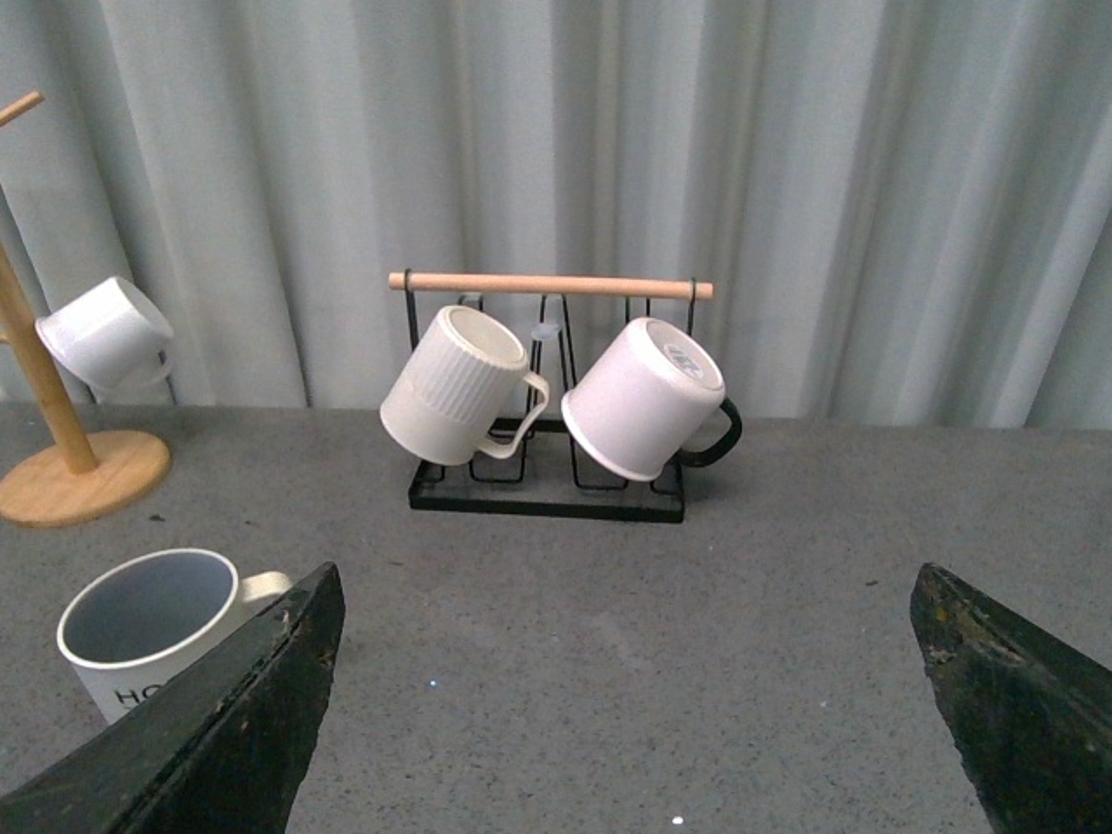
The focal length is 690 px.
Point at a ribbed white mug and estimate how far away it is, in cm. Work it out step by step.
Location: (469, 364)
Edges: (429, 459), (509, 331)
Size in pixels = sqrt((509 - 429)**2 + (459 - 331)**2) = 151 px
True size ~ 11.5 cm
Distance from the camera = focal length * true size / size in pixels = 690 * 11.5 / 151 = 52.5 cm
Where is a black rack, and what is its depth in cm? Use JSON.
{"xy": [549, 478], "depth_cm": 60.1}
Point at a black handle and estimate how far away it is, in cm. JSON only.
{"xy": [688, 459], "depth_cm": 53.9}
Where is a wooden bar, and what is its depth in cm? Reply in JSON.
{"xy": [423, 282], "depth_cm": 54.8}
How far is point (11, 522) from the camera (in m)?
0.56
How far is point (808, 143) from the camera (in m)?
0.59
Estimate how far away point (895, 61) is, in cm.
55.7
